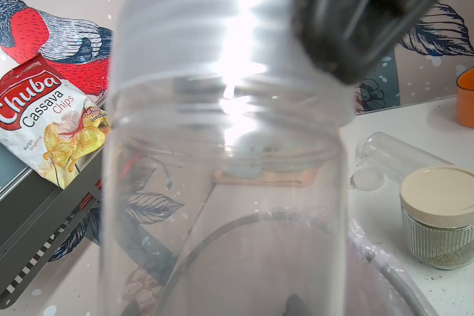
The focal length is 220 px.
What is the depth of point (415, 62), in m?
0.57
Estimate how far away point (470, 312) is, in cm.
29.7
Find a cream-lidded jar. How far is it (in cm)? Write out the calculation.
Position in the image: (444, 193)
Edges: (434, 266), (450, 165)
Apparent span = √((450 − 434)² + (266 − 165)²) = 102 px
Real span ≈ 14.0 cm
Depth = focal length × real span ÷ apparent span = 220 × 14.0 ÷ 102 = 30.2 cm
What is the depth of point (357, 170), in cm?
52.7
